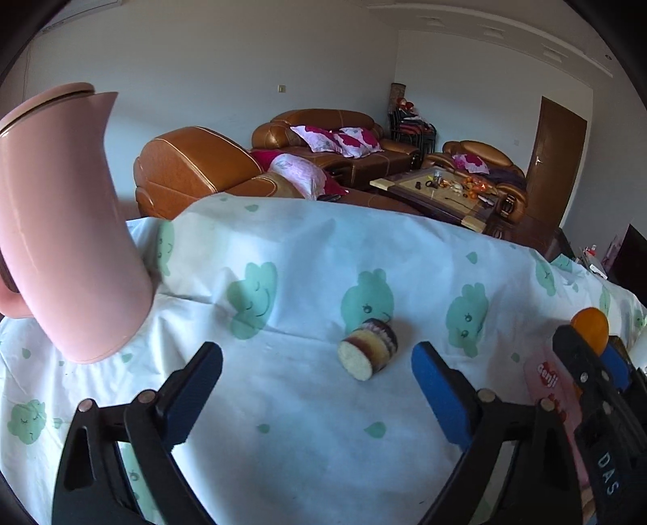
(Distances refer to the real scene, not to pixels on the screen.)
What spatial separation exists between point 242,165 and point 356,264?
3.000ft

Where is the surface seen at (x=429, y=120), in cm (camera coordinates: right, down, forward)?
(191.5, -265.2, 325.5)

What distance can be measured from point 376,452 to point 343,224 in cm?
17.6

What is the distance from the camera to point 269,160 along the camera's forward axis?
1149mm

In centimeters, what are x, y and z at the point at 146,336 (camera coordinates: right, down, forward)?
(-14.6, 5.1, 17.2)

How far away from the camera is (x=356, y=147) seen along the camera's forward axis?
7.494ft

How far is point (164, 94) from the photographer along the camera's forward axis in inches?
50.66

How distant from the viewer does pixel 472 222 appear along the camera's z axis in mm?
1173

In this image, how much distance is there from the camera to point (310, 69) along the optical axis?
2127mm

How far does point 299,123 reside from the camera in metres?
2.15

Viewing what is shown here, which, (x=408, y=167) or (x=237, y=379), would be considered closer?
(x=237, y=379)

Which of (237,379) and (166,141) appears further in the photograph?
(166,141)

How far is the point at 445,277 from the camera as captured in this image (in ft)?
0.63

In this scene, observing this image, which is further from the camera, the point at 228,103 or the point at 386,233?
the point at 228,103

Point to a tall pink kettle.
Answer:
[61,242]

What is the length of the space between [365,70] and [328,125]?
60.66 inches

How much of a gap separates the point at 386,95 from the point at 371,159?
2232mm

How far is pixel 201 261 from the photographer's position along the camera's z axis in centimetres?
20.4
